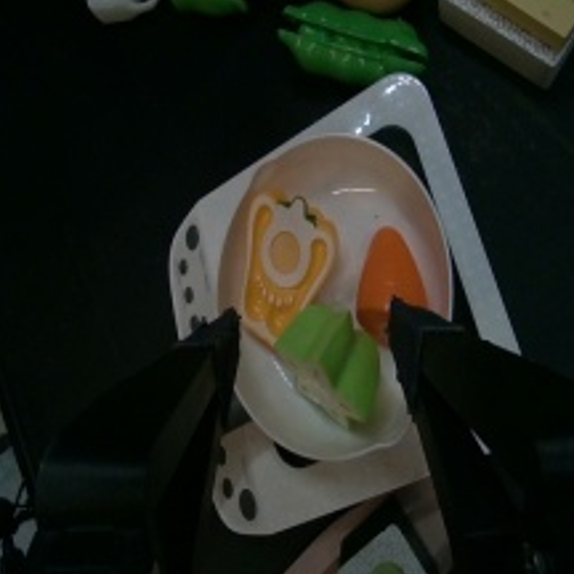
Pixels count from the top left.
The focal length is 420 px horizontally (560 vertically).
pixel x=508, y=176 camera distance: 9 in.
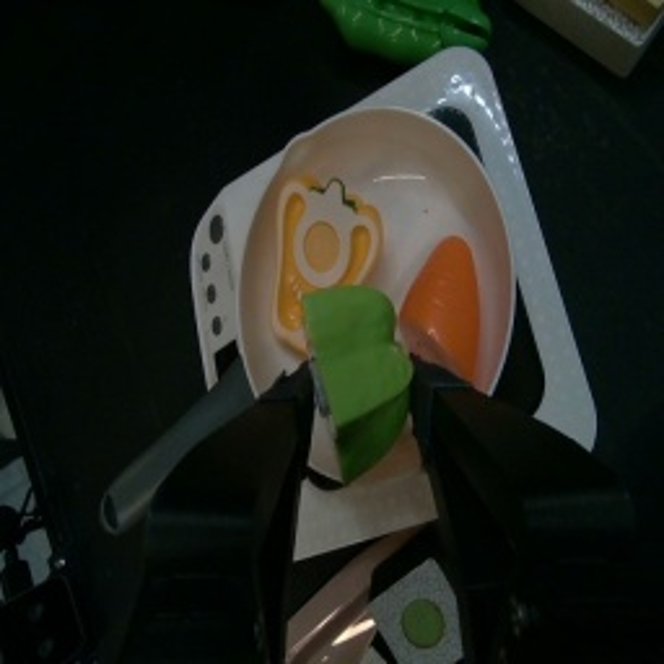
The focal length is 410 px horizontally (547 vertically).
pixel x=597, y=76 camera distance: 8 in.
